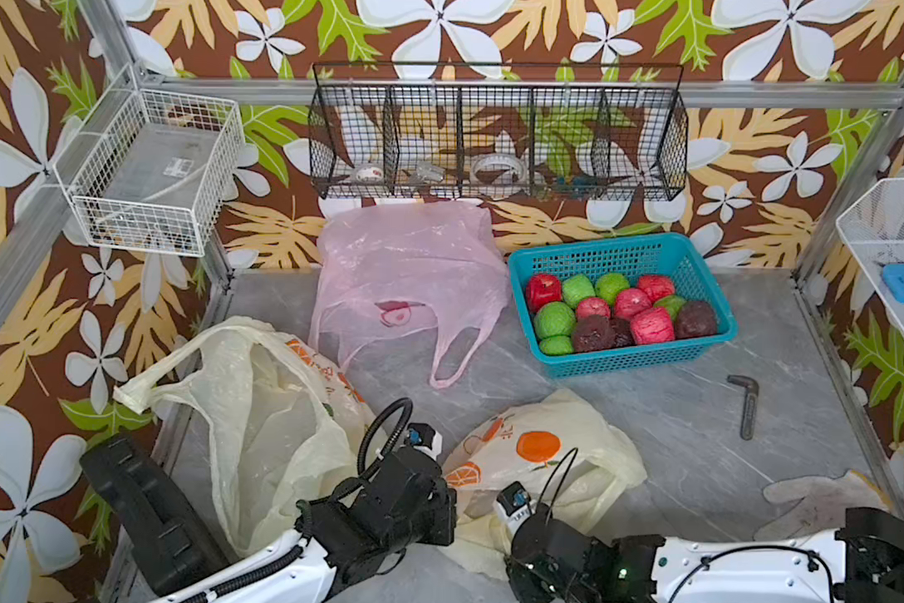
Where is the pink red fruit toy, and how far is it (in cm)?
(592, 305), 108.9 cm
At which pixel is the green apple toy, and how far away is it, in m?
(609, 285), 1.133 m
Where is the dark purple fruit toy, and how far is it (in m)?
(595, 332), 0.993 m
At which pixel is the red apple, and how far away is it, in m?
(541, 288), 1.112 m
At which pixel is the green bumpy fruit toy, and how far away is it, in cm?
(577, 289), 111.9 cm
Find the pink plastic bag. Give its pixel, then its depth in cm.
(451, 259), 109.6 cm
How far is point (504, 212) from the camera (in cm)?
115.5
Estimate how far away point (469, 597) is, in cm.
84.2
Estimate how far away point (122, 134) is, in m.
0.878
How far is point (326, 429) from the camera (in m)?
0.811
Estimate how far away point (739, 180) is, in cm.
110.5
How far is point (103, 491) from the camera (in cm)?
74.3
